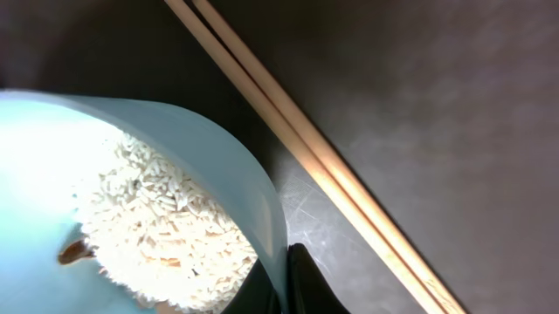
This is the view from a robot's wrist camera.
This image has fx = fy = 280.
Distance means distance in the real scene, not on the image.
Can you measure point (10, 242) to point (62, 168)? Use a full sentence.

The direct distance between point (10, 242) and point (62, 168) works out to 3.3 cm.

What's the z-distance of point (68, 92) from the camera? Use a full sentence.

Judging by eye, point (68, 92) is 12.1 cm from the camera.

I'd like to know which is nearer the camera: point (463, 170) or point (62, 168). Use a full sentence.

In the comparison between point (463, 170) and point (62, 168), the closer to the camera is point (62, 168).

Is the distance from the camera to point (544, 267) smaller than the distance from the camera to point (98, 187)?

no

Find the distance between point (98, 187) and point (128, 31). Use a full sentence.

The straight-line distance between point (98, 187) and point (128, 31) is 6.7 cm.

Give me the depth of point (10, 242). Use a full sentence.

Looking through the camera, point (10, 242) is about 10.9 cm away.

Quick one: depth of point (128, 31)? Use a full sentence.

The distance between the lens and point (128, 31) is 11.4 cm.

